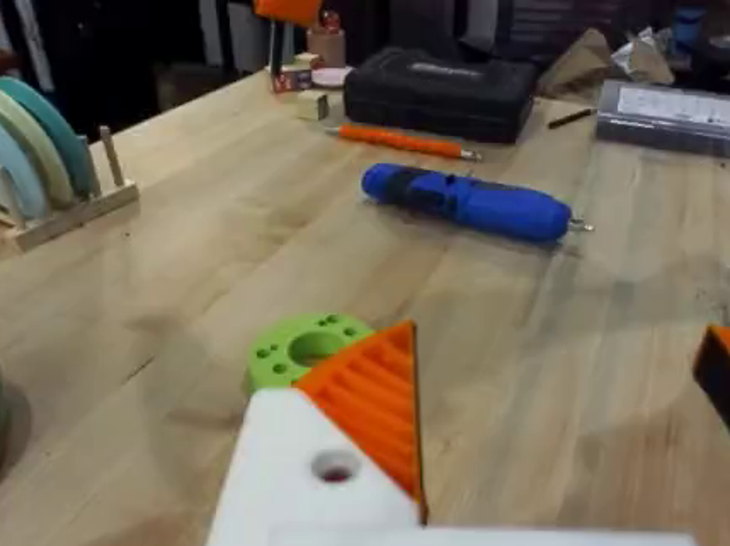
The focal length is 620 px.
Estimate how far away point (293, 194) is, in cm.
63.4
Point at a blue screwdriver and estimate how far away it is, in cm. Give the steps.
Location: (461, 194)
Edges: (364, 174), (581, 229)
Size in the image = √((581 - 364)² + (229 - 174)²) = 224 px
True size ≈ 22.0 cm
Distance from the camera = focal length · true size / size in the image = 620 · 22.0 / 224 = 60.9 cm
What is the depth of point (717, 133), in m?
0.769
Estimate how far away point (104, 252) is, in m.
0.527
